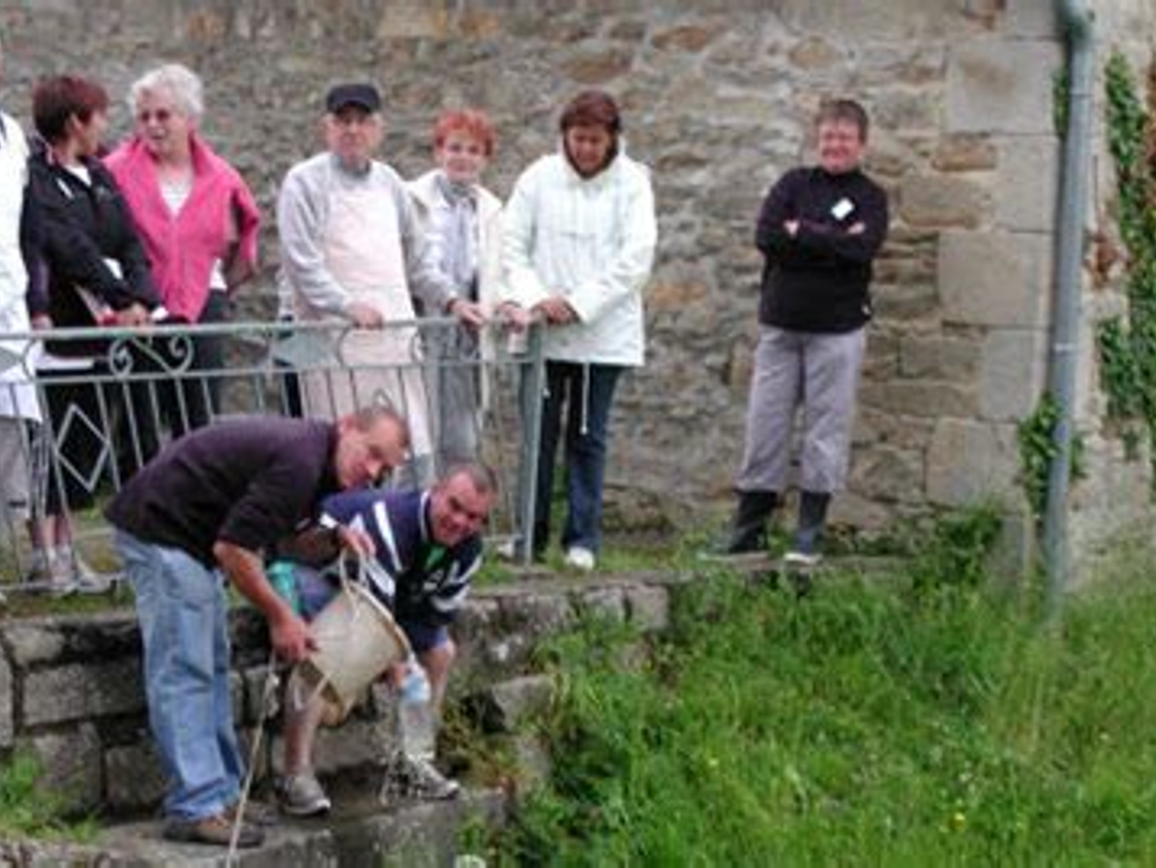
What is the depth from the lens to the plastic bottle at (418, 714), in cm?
873.4
